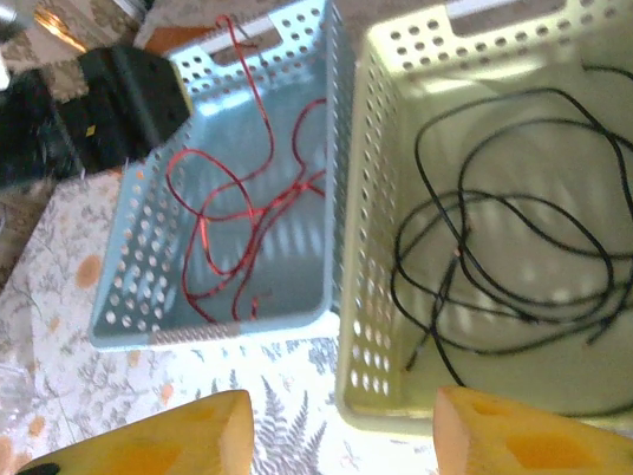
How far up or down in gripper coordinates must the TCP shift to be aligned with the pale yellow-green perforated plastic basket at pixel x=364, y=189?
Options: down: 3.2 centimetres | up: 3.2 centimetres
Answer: down: 3.2 centimetres
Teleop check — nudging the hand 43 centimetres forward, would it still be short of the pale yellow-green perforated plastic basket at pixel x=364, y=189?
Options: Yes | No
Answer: No
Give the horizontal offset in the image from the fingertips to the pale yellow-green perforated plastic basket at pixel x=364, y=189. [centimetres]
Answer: Right: 1.8 centimetres.
